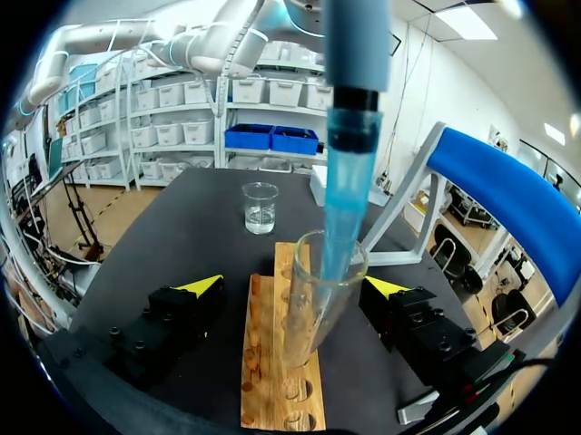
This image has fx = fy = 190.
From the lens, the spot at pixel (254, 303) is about 172 mm away.
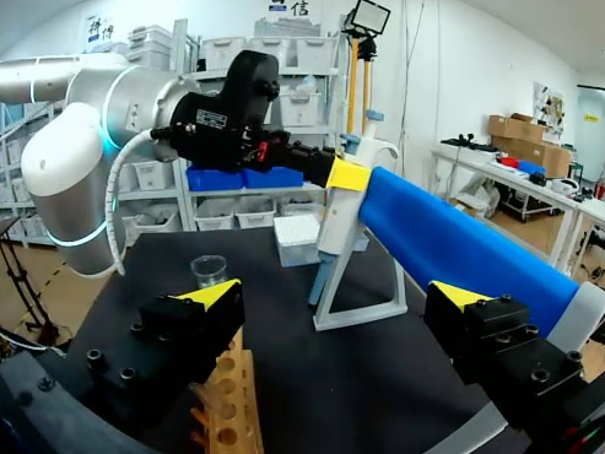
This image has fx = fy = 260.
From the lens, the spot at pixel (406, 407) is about 258 mm away.
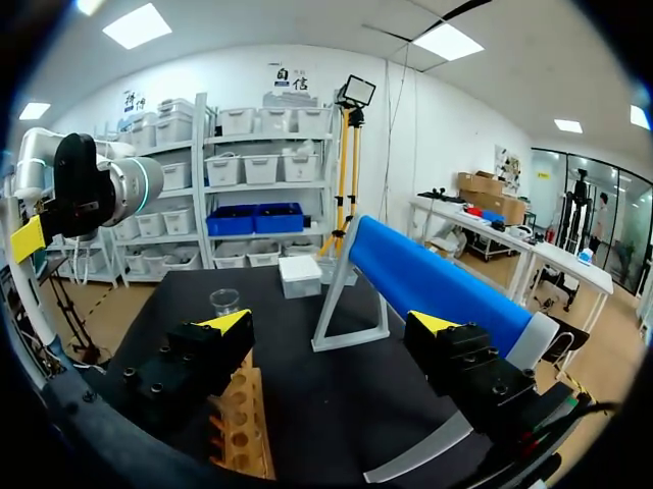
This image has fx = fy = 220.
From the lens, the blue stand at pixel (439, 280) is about 159 mm away.
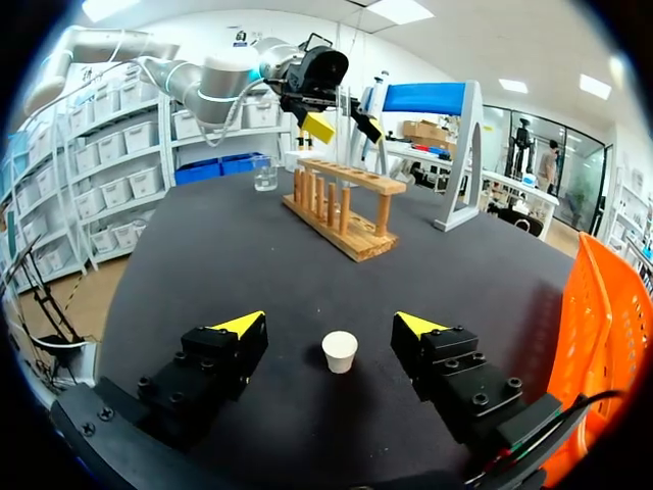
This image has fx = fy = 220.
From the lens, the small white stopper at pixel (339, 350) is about 117 mm away.
